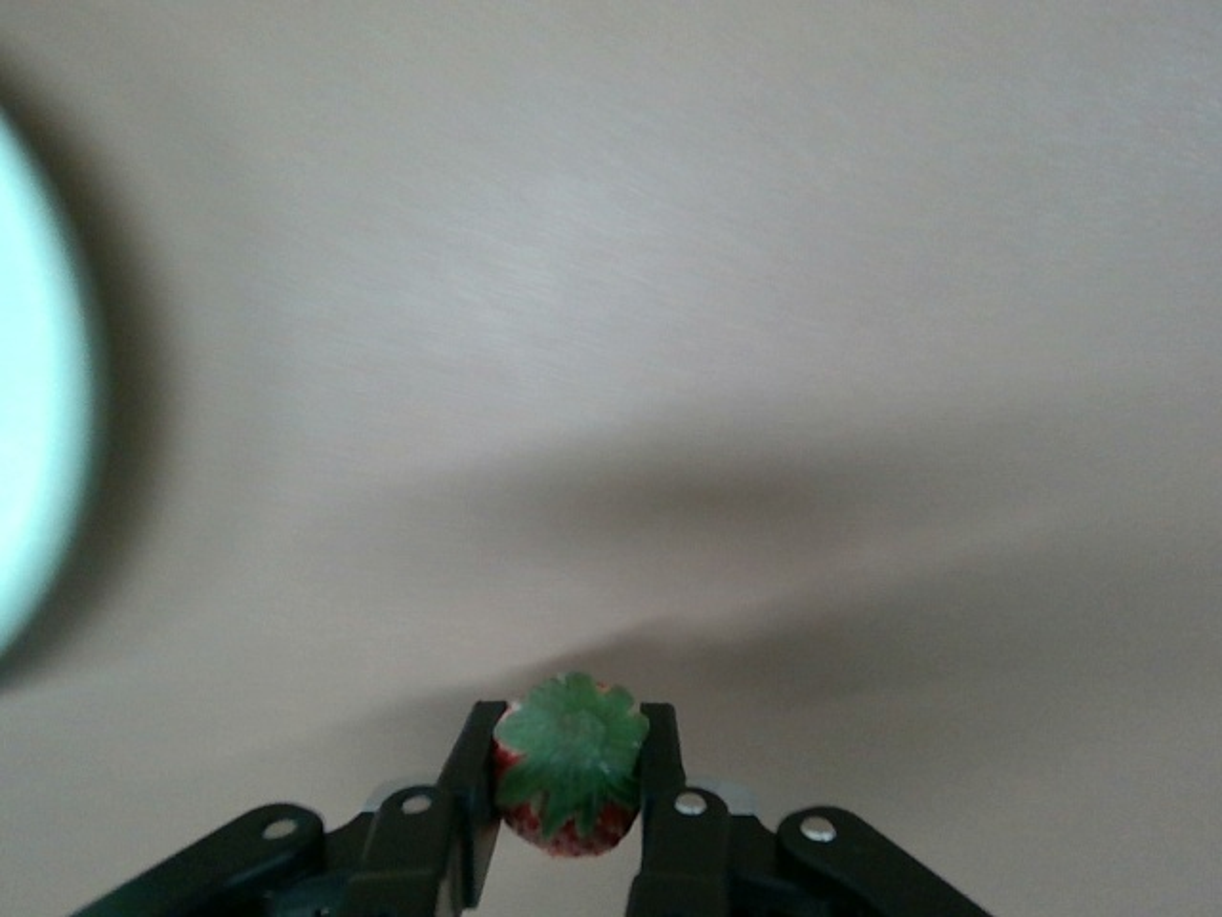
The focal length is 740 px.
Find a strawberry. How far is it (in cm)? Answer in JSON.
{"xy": [568, 774], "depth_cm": 12.8}
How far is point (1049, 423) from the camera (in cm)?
18.5
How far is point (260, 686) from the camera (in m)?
0.199
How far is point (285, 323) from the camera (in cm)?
18.8
